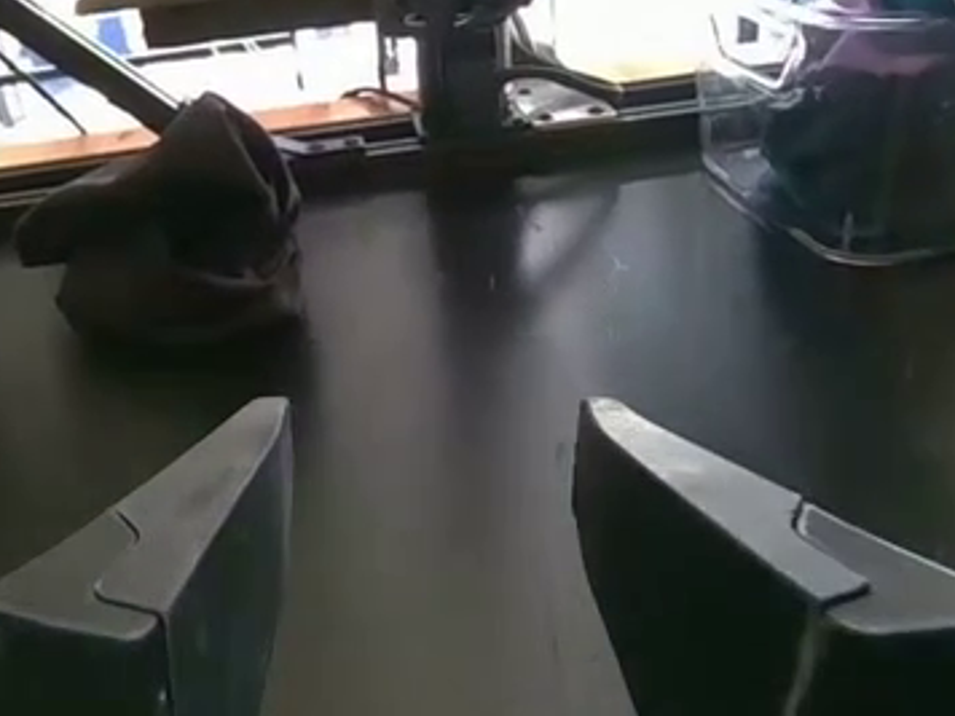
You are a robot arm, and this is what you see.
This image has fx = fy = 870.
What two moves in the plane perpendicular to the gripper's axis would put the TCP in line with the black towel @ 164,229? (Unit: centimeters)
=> Move the gripper 9.0 cm left and 5.1 cm down.
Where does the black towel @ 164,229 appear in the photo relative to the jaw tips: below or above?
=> In the photo, the black towel @ 164,229 is above the jaw tips.
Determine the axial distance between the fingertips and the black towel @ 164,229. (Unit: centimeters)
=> Approx. 25.1 cm.
